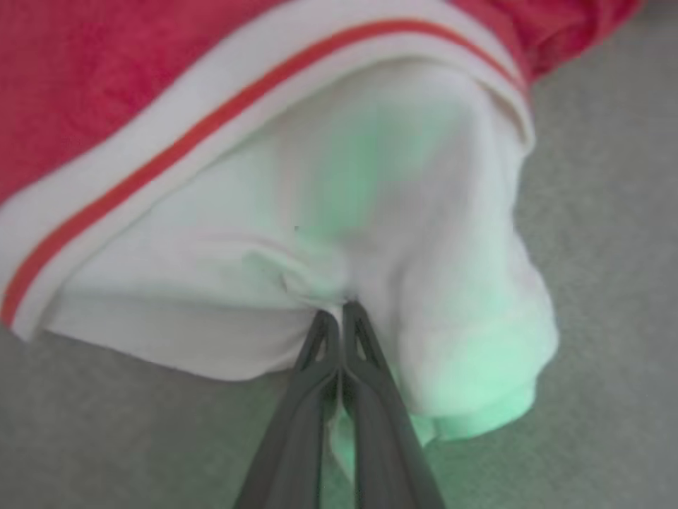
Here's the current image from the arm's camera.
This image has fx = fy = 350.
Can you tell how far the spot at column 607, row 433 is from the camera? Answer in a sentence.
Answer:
I'd estimate 118 millimetres.
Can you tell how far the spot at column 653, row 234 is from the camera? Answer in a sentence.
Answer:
I'd estimate 122 millimetres.
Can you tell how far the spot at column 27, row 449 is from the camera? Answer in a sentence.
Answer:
I'd estimate 82 millimetres.
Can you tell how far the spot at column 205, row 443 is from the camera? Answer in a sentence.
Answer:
I'd estimate 91 millimetres.
